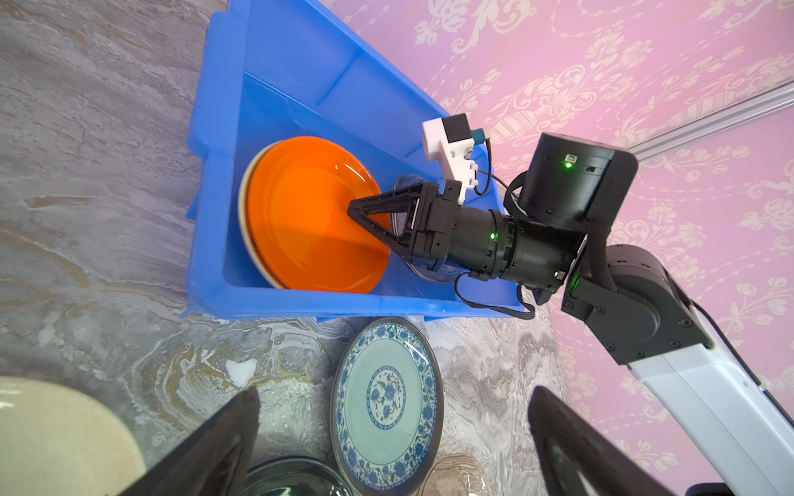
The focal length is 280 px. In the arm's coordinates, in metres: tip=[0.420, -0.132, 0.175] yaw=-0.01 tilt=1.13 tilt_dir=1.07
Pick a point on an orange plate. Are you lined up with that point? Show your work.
Orange plate: at (308, 215)
Where the gripper would land if lowered vertically: (234, 396)
Offset right in the image ≈ 0.025 m
Offset up in the image ≈ 0.141 m
Image right, in the arm's axes = (cos(yaw), sin(yaw)) = (cos(-0.01), sin(-0.01)) = (1.000, -0.010)
Image up, in the arm's axes = (-sin(yaw), cos(yaw)) = (0.010, 1.000)
Move = offset right × image right + offset up × image up = 0.025 × (1.000, -0.010) + 0.141 × (0.010, 1.000) = (0.026, 0.141) m
Target = tip + move = (0.420, -0.132) + (0.026, 0.141) = (0.446, 0.009) m
Length of the move = √(0.026² + 0.141²) = 0.143 m
Lined up (within 0.02 m)? 0.143 ≥ 0.02, so no
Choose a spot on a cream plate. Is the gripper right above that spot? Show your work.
Cream plate: at (243, 201)
Where the gripper would land if lowered vertically: (234, 396)
Offset right in the image ≈ -0.032 m, ignoring height (the point only appears right of the landing spot because of the viewpoint)
Offset up in the image ≈ 0.125 m
Image right, in the arm's axes = (cos(yaw), sin(yaw)) = (cos(-0.01), sin(-0.01)) = (1.000, -0.010)
Image up, in the arm's axes = (-sin(yaw), cos(yaw)) = (0.010, 1.000)
Move = offset right × image right + offset up × image up = -0.032 × (1.000, -0.010) + 0.125 × (0.010, 1.000) = (-0.031, 0.125) m
Target = tip + move = (0.420, -0.132) + (-0.031, 0.125) = (0.389, -0.007) m
Length of the move = √((-0.031)² + 0.125²) = 0.129 m
Lined up (within 0.02 m)? 0.129 ≥ 0.02, so no
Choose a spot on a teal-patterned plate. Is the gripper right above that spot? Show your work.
Teal-patterned plate: at (386, 403)
Where the gripper would land if lowered vertically: (234, 396)
Offset right in the image ≈ 0.145 m
Offset up in the image ≈ -0.009 m
Image right, in the arm's axes = (cos(yaw), sin(yaw)) = (cos(-0.01), sin(-0.01)) = (1.000, -0.010)
Image up, in the arm's axes = (-sin(yaw), cos(yaw)) = (0.010, 1.000)
Move = offset right × image right + offset up × image up = 0.145 × (1.000, -0.010) + (-0.009) × (0.010, 1.000) = (0.145, -0.010) m
Target = tip + move = (0.420, -0.132) + (0.145, -0.010) = (0.565, -0.142) m
Length of the move = √(0.145² + (-0.010)²) = 0.145 m
Lined up (within 0.02 m)? 0.145 ≥ 0.02, so no
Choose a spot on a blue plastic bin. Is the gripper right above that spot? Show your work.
Blue plastic bin: at (300, 64)
Where the gripper would land if lowered vertically: (234, 396)
Offset right in the image ≈ -0.021 m, ignoring height (the point only appears right of the landing spot because of the viewpoint)
Offset up in the image ≈ 0.269 m
Image right, in the arm's axes = (cos(yaw), sin(yaw)) = (cos(-0.01), sin(-0.01)) = (1.000, -0.010)
Image up, in the arm's axes = (-sin(yaw), cos(yaw)) = (0.010, 1.000)
Move = offset right × image right + offset up × image up = -0.021 × (1.000, -0.010) + 0.269 × (0.010, 1.000) = (-0.018, 0.269) m
Target = tip + move = (0.420, -0.132) + (-0.018, 0.269) = (0.402, 0.137) m
Length of the move = √((-0.018)² + 0.269²) = 0.270 m
Lined up (within 0.02 m)? 0.270 ≥ 0.02, so no
